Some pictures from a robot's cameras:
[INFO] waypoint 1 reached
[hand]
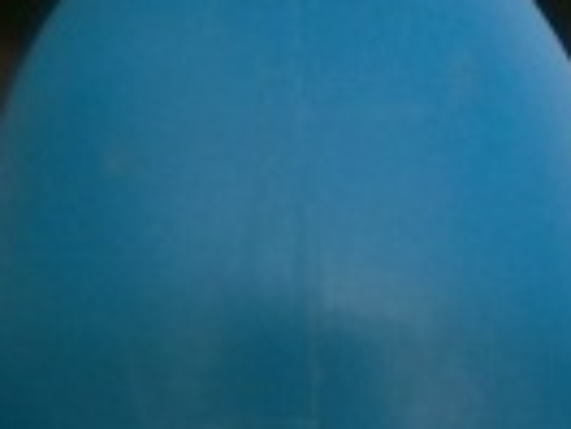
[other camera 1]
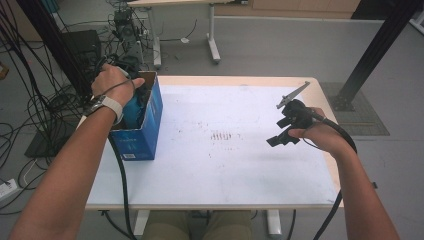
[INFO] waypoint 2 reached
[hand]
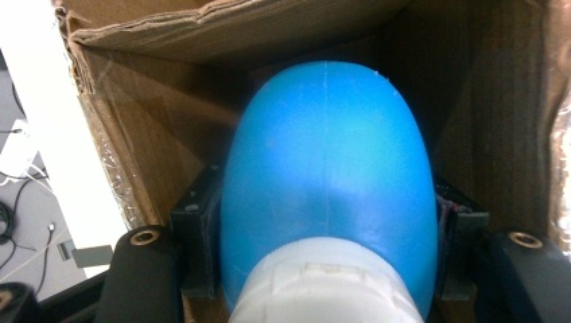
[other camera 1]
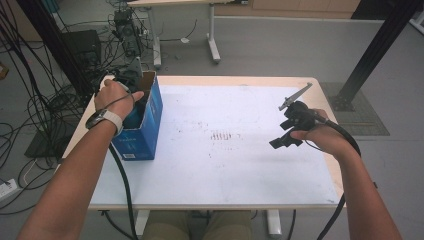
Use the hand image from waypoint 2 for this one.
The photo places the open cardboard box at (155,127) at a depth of 9.1 cm.
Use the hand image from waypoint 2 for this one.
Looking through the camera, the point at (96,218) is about 28.9 cm away.
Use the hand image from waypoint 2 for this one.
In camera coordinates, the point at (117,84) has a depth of 7.6 cm.
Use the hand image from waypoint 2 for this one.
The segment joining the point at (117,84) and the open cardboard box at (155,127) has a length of 1.8 cm.
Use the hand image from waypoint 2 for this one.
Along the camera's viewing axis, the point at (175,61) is 10.8 cm out.
